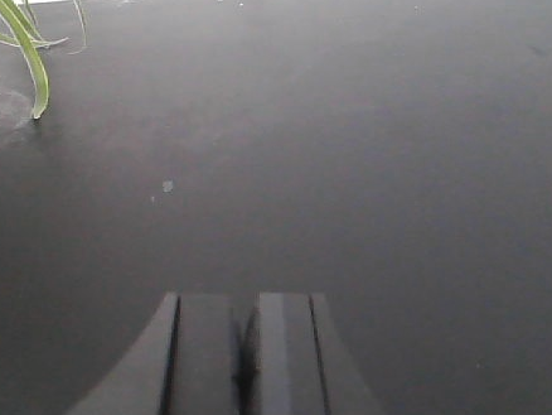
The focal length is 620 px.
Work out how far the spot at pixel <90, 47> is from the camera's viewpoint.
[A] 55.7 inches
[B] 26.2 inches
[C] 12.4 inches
[B]
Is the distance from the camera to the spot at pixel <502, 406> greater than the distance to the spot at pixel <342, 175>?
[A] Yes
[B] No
[B]
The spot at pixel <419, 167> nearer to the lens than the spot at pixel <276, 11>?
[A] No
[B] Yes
[B]
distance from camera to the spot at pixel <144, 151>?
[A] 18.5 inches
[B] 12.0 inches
[A]
